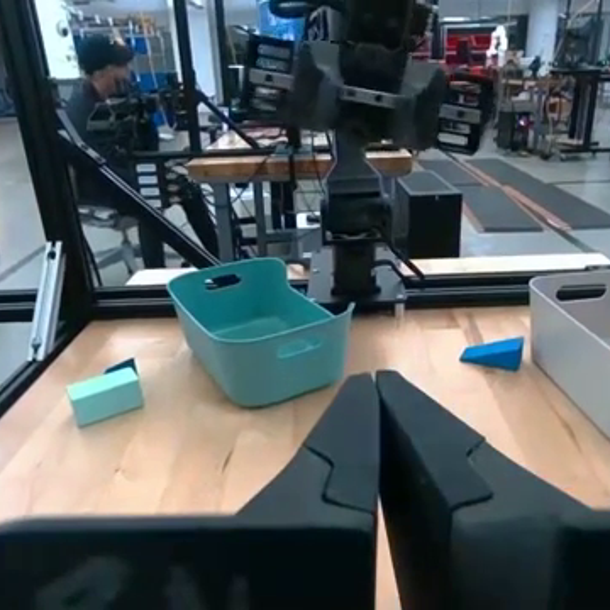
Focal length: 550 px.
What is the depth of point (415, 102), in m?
0.409
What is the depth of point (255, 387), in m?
0.499
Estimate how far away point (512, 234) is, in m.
3.493
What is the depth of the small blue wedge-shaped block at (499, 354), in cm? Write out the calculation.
True size ~ 5.7 cm
Opposite edges: (463, 354), (521, 354)
Size in pixels = 521 - 463 = 58 px
Depth = focal length * true size / size in pixels = 550 * 5.7 / 58 = 54.1 cm
